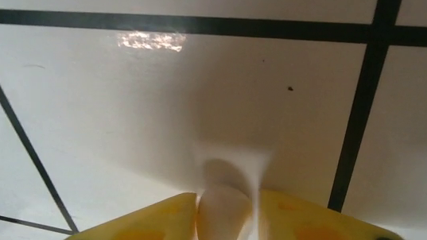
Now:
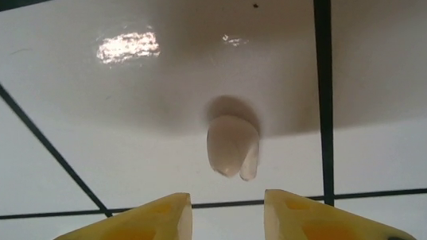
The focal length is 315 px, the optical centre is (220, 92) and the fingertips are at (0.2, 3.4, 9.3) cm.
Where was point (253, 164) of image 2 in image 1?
[244, 238]
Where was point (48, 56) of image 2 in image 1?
[61, 77]
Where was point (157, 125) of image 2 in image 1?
[151, 169]
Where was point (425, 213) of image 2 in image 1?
out of view
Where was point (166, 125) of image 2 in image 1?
[160, 172]
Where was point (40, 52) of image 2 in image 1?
[53, 72]
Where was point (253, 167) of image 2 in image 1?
out of view
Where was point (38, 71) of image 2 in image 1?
[46, 88]
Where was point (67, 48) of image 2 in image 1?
[83, 76]
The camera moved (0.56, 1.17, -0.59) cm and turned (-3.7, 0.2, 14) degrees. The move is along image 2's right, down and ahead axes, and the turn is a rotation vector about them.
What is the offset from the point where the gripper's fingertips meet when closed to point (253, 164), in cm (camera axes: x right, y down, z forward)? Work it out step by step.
Match in image 1: (244, 238)
Lens distortion: small
With the camera's turn undone = (244, 238) rotated by (3.7, -0.2, -14) degrees = (274, 204)
Parallax in y = 204 - 164 = 40 px
Pixels from centre = 204 - 92 = 112 px
Depth = (focal length * move down - pixels from centre * move ahead) / parallax = (315 * 1.17 - 112 * (-0.59)) / 40 = (368.55 - (-66.08)) / 40 = 434.63 / 40 = 10.9 cm
Right of the camera = (x - centre x) * depth / focal length = (253 - 220) * 10.9 / 315 = 1.1 cm
Down from the camera = (y - centre y) * depth / focal length = (164 - 92) * 10.9 / 315 = 2.5 cm
Offset = (right, down, depth) - fingertips = (1.1, 2.5, 10.9) - (0.2, 3.4, 9.3) = (0.9, -0.9, 1.6) cm
Is that point where the fingertips would close? no
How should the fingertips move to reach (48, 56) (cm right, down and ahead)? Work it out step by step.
Match in image 1: (61, 77)
Lens distortion: small
With the camera's turn undone = (61, 77) rotated by (3.7, -0.2, -14) degrees = (58, 96)
Parallax in y = 96 - 56 = 40 px
Pixels from centre = 96 - 92 = 4 px
Depth = (focal length * move down - pixels from centre * move ahead) / parallax = (315 * 1.17 - 4 * (-0.59)) / 40 = (368.55 - (-2.36)) / 40 = 370.91 / 40 = 9.3 cm
Right of the camera = (x - centre x) * depth / focal length = (48 - 220) * 9.3 / 315 = -5.1 cm
Down from the camera = (y - centre y) * depth / focal length = (56 - 92) * 9.3 / 315 = -1.1 cm
Offset = (right, down, depth) - fingertips = (-5.1, -1.1, 9.3) - (0.2, 3.4, 9.3) = (-5.3, -4.5, 0.0) cm
Is that point where the fingertips would close? no
